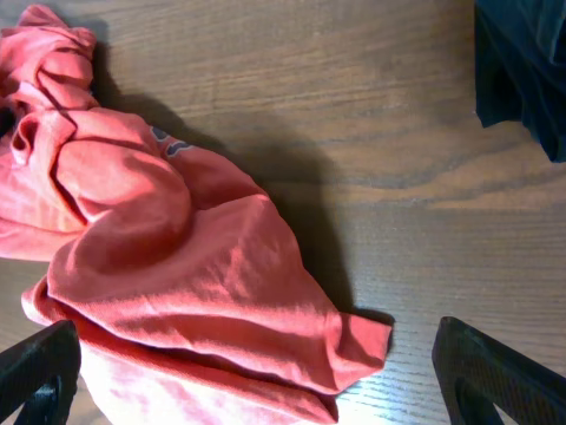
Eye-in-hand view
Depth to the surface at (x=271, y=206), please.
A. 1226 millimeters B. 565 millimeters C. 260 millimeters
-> C
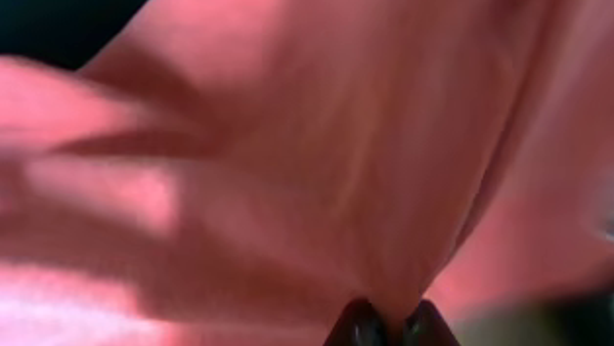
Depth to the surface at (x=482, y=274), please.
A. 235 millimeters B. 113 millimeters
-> A
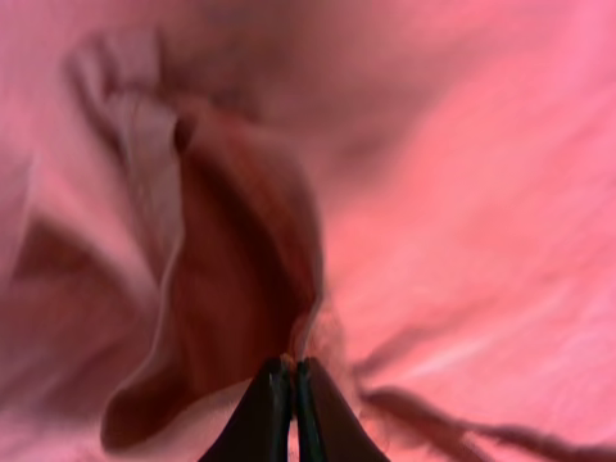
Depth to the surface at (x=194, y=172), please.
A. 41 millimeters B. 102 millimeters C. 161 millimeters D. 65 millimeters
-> C
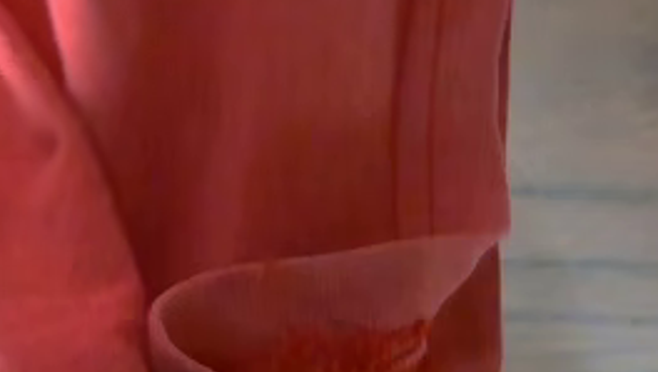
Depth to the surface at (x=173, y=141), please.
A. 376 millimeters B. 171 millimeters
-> B
